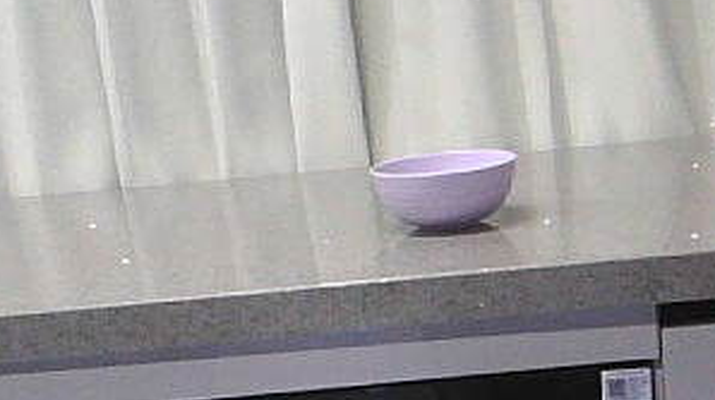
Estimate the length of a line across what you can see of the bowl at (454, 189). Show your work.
Physical span ≈ 11.5 cm
Edge pixels: (379, 195), (510, 185)
Span in the image = sqrt((510 - 379)^2 + (195 - 185)^2) = 131 px
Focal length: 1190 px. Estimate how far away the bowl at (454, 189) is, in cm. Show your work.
Distance = focal length * physical span / span in the image = 1190 * 11.5 / 131 = 104.5 cm
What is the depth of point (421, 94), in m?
1.51
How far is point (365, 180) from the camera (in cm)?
139.0
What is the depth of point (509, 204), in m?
1.15
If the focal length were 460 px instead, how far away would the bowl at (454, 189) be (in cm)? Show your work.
Distance = focal length * physical span / span in the image = 460 * 11.5 / 131 = 40.4 cm
